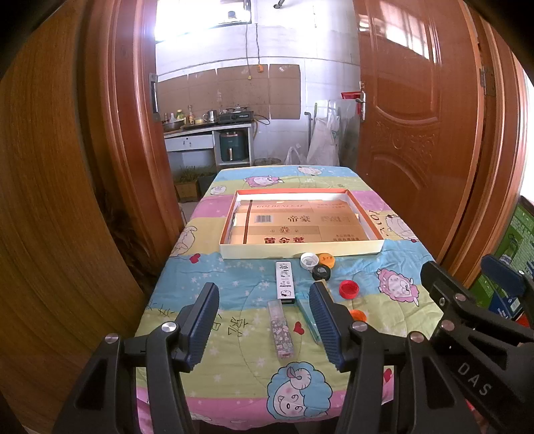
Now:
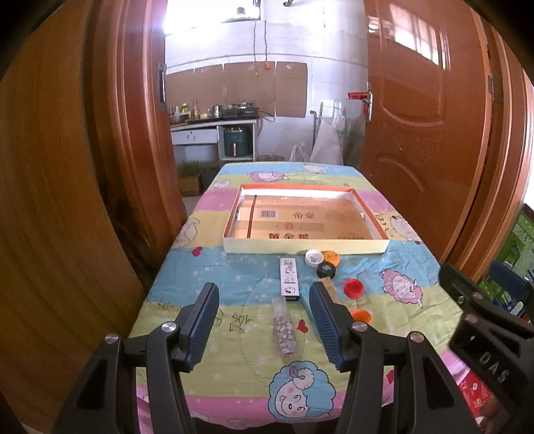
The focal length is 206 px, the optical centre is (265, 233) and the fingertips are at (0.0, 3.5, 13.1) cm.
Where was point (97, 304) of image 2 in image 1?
[99, 309]
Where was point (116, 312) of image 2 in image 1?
[118, 318]
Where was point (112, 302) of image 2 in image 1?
[113, 308]
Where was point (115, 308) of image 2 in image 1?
[116, 314]
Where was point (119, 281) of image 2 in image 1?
[119, 288]
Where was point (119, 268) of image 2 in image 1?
[119, 275]
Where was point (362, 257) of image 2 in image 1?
[358, 258]
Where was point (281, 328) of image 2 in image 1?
[277, 330]
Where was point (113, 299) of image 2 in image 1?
[114, 304]
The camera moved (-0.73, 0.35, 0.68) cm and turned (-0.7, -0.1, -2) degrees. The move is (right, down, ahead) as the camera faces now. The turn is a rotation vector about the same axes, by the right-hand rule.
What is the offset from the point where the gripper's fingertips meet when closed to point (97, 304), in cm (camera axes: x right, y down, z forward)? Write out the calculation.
In image 1: (99, 309)
Lens distortion: too large to triangulate
Depth by eye ≈ 18.5 cm
Right of the camera ≈ -21.4 cm
Down from the camera ≈ 9.0 cm
Offset = (right, down, depth) - fingertips = (-21.4, 9.0, 18.5) - (0.0, 3.5, 13.1) = (-21.4, 5.5, 5.4) cm
Is that point where the fingertips would close? no
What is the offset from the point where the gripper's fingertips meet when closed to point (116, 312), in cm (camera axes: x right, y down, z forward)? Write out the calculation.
In image 1: (118, 318)
Lens distortion: too large to triangulate
Depth by eye ≈ 21.8 cm
Right of the camera ≈ -21.0 cm
Down from the camera ≈ 11.2 cm
Offset = (right, down, depth) - fingertips = (-21.0, 11.2, 21.8) - (0.0, 3.5, 13.1) = (-21.0, 7.7, 8.7) cm
Is that point where the fingertips would close? no
